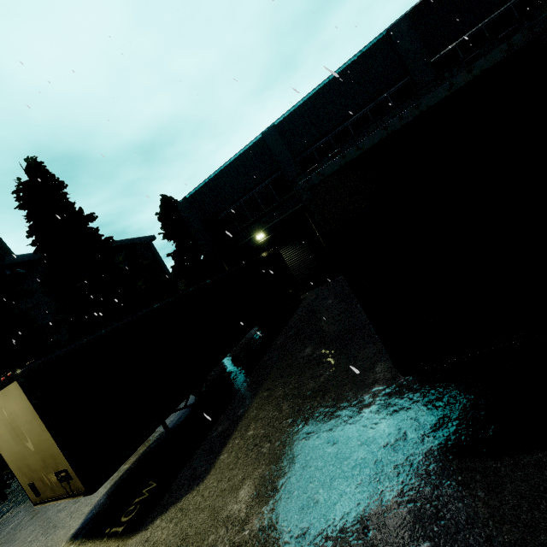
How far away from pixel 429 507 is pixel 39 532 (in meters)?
9.50

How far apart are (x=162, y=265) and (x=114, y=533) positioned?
40510 millimetres

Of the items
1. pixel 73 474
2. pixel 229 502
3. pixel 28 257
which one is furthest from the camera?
pixel 28 257

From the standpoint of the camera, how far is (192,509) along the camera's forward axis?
15.4 feet

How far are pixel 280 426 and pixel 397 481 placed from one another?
108 inches

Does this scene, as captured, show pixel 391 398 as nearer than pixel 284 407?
Yes

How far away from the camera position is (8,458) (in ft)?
18.0

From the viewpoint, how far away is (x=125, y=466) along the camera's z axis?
25.9 feet

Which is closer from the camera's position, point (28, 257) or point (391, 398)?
point (391, 398)

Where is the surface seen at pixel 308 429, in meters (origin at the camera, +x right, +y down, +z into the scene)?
(0.64, 2.86, 5.02)

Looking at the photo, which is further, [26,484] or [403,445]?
[26,484]

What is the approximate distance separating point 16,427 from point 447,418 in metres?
7.26

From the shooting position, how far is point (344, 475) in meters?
3.71

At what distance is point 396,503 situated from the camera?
3020 millimetres

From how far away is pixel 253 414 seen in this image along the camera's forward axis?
668 centimetres

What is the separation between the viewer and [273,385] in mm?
7574

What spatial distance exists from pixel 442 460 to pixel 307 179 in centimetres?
359

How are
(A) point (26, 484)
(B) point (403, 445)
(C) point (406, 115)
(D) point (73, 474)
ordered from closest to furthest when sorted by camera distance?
(C) point (406, 115), (B) point (403, 445), (D) point (73, 474), (A) point (26, 484)

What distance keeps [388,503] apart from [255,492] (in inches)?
85.2

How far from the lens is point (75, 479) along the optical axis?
477 cm

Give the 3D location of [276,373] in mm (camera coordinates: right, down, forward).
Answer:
(90, 3021, 8227)

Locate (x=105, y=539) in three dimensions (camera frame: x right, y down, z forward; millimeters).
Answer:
(-3197, 5069, 5207)

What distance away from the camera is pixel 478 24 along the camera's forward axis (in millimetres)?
12648
